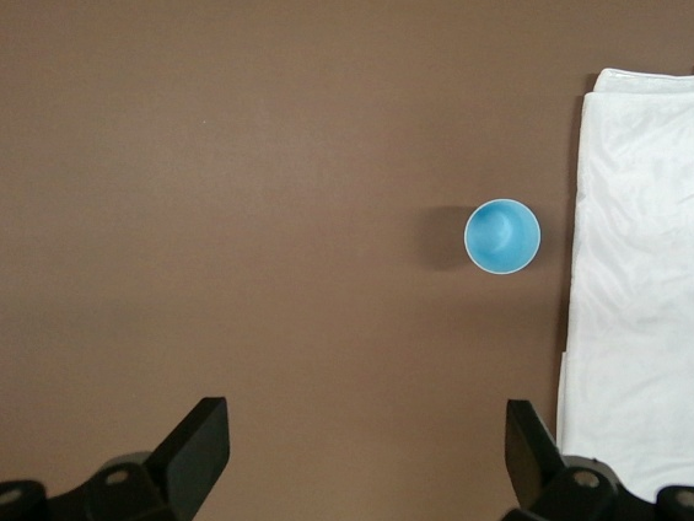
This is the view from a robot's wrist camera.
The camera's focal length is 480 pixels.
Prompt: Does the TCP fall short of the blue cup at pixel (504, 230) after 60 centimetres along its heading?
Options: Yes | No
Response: No

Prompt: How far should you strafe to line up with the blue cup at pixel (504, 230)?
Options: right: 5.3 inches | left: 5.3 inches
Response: right: 5.3 inches

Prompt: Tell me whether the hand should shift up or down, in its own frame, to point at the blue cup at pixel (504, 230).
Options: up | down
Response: up

